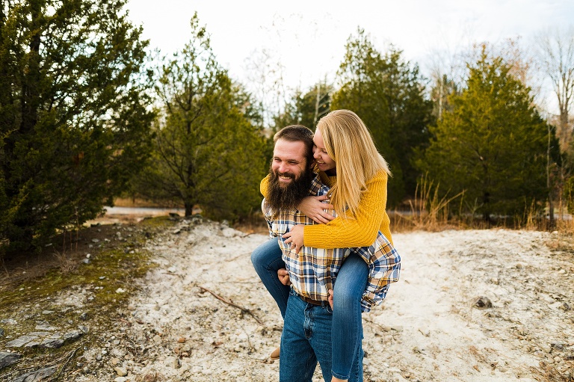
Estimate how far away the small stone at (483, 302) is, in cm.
438.3
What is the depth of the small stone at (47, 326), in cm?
325.4
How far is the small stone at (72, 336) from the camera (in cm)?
319.3
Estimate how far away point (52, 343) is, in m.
3.046
